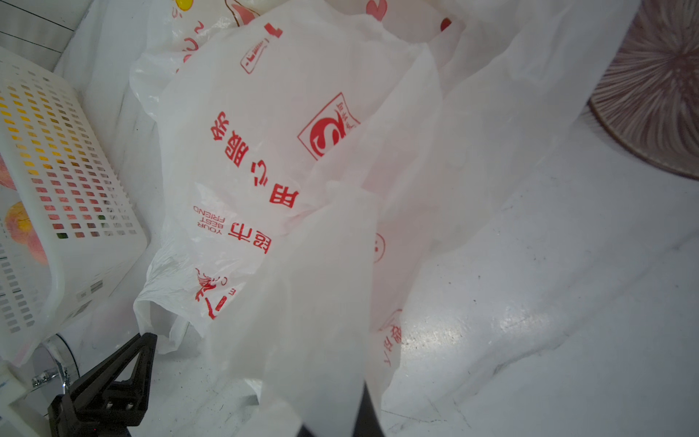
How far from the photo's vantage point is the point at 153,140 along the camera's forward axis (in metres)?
0.308

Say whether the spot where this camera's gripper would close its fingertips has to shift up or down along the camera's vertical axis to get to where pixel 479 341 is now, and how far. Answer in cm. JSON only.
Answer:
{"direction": "down", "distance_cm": 3.6}

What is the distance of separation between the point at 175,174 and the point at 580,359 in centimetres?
31.0

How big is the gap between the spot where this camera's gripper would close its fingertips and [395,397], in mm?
164

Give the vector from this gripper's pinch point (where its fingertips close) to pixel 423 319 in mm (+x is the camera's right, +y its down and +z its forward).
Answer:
(68, 26, 104)

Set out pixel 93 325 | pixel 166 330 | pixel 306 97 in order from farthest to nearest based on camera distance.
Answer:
pixel 93 325
pixel 166 330
pixel 306 97

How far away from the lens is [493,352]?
0.597 feet

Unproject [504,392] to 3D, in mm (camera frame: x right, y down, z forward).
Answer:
(122, 121, 182)

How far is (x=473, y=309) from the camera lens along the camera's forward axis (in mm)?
184

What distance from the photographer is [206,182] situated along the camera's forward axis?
0.165m

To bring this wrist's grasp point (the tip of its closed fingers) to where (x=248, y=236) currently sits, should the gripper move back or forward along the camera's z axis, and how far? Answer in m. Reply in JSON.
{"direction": "forward", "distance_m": 0.062}

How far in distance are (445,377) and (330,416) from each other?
0.584 ft

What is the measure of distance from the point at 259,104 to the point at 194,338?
0.309 metres

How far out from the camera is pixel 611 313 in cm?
15.3

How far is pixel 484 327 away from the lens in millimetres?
182

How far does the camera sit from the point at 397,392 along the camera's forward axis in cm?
21.6

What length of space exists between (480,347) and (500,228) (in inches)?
3.39

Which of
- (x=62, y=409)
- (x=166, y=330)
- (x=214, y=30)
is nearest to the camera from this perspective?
(x=214, y=30)

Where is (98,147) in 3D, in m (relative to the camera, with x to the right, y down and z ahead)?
(-0.325, -0.089, 0.328)

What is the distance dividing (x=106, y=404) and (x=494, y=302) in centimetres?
39.2

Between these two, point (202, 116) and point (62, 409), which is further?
point (62, 409)

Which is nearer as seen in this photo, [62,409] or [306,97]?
[306,97]

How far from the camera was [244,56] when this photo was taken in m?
0.152

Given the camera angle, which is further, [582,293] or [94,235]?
[94,235]

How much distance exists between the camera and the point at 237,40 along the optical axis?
156mm

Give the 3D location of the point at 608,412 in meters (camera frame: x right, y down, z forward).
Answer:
(0.174, 0.117, 0.158)

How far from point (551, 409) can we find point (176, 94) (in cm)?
34.8
